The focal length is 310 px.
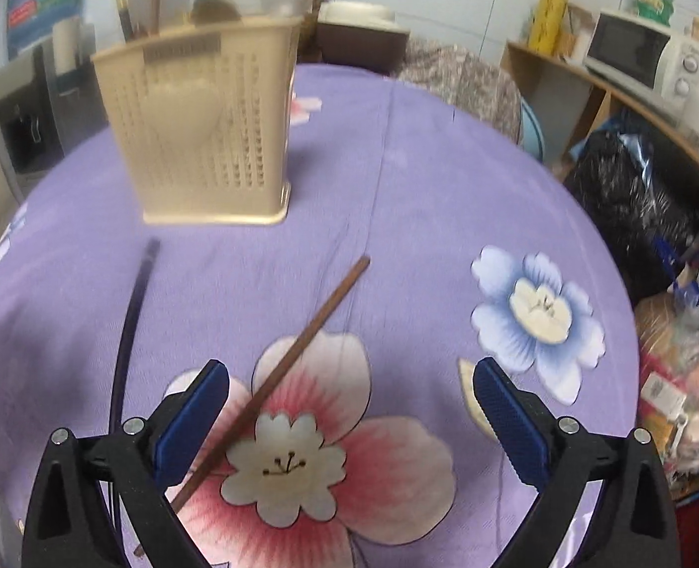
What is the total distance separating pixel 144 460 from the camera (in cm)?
5.4

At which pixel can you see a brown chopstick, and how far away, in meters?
(300, 347), 0.174 meters

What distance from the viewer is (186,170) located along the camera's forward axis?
7.37 inches

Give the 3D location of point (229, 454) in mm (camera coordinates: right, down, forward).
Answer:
(-62, 89, 132)

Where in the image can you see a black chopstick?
(126, 332)

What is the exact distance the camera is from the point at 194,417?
0.081m

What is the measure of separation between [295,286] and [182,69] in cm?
16.0

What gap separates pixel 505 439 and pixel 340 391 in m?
0.099

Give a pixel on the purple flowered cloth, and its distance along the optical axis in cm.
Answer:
(425, 192), 28.6 cm

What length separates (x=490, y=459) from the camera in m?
0.142

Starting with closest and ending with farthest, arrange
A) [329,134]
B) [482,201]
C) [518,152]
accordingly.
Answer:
[482,201] → [329,134] → [518,152]

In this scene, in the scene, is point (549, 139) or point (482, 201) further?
point (549, 139)

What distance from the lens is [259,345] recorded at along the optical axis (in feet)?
0.569

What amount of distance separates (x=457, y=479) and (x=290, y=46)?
0.258 m

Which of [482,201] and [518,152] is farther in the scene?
[518,152]

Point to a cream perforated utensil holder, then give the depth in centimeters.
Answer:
(206, 138), 16.8 centimeters

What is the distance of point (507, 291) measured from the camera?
221 millimetres

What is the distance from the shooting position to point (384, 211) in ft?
0.853

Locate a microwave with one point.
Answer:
(649, 53)

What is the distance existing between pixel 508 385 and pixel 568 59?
1.023m

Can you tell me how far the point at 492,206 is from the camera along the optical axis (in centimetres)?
28.8

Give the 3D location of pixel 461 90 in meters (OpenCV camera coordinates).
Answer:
(0.285, -0.489, 0.628)
